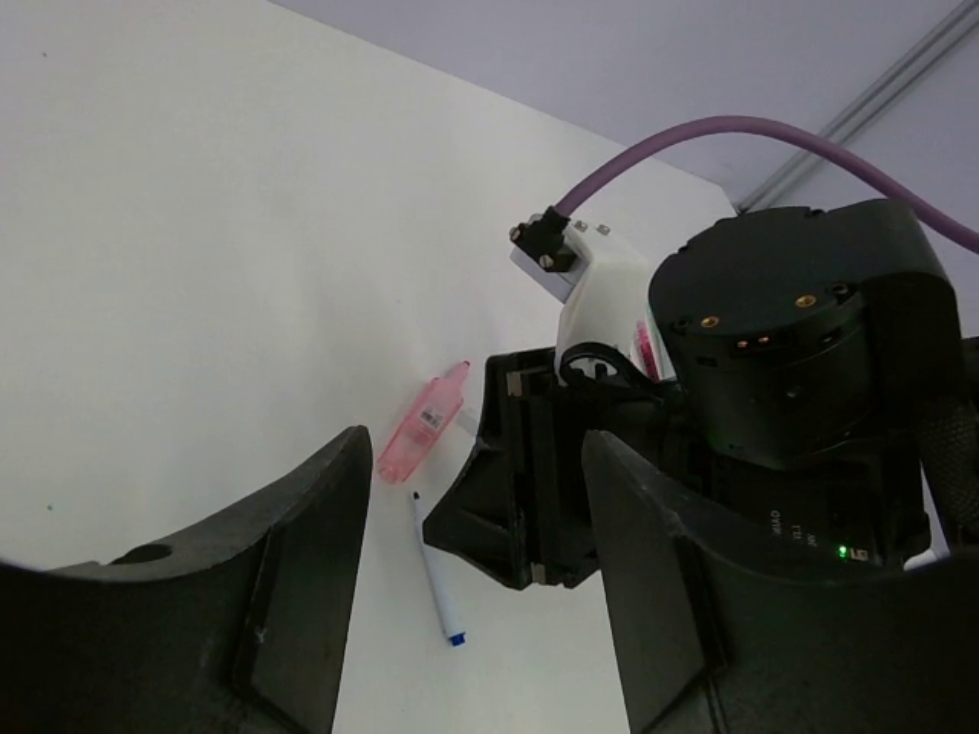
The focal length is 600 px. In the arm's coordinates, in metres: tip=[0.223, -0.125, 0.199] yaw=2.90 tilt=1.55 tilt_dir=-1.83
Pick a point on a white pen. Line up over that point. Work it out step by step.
White pen: pixel (453, 630)
Where the gripper would land: (285, 633)
Error right in the image ≈ 0.087 m
Error up in the image ≈ 0.014 m
Image right, in the arm's axes = (cos(yaw), sin(yaw)) = (cos(2.90), sin(2.90)) = (-0.971, 0.239)
Image up, in the arm's axes = (-sin(yaw), cos(yaw)) = (-0.239, -0.971)
Move = error right * image right + error up * image up = 0.087 * (-0.971, 0.239) + 0.014 * (-0.239, -0.971) = (-0.088, 0.007) m
New position = tip + move = (0.223, -0.125) + (-0.088, 0.007) = (0.135, -0.118) m
Length of the move = sqrt((-0.088)^2 + 0.007^2) = 0.088 m
Already lined up (within 0.02 m)? 0.088 >= 0.02, so no
